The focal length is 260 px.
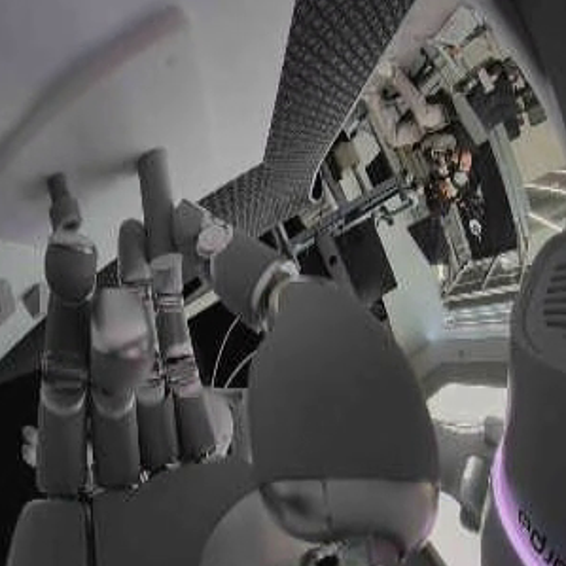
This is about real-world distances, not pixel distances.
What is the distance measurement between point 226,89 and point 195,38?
0.127ft

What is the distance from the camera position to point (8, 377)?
9.00 inches

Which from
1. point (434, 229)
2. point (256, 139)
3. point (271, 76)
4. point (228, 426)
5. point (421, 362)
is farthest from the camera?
point (421, 362)

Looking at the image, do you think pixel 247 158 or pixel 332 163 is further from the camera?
pixel 332 163

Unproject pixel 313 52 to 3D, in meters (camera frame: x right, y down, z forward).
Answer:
(0.024, -0.111, 0.133)

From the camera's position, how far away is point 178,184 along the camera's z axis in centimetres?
16.6

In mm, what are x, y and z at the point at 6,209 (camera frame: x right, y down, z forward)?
(-111, -29, 62)

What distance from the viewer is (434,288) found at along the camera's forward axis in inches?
134.24

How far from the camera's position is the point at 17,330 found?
6.10 inches

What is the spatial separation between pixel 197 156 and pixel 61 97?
3.90 inches

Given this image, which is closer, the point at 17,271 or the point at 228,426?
the point at 17,271

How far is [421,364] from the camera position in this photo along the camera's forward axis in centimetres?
344.2

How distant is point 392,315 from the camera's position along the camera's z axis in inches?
141.64

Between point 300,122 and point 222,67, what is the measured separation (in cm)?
12.3

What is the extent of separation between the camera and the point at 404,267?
3.426 m

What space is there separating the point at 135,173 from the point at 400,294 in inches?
150.39

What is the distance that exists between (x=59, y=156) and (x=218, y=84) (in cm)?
7.7

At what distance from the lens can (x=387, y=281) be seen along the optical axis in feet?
3.996

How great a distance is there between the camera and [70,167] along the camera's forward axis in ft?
0.252

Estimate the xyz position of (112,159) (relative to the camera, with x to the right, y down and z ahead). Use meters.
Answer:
(-0.075, -0.048, 0.094)

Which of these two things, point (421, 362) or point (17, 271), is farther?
point (421, 362)

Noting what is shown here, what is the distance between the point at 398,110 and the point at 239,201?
2553 mm

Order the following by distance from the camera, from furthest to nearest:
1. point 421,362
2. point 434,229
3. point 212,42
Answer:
point 421,362, point 434,229, point 212,42
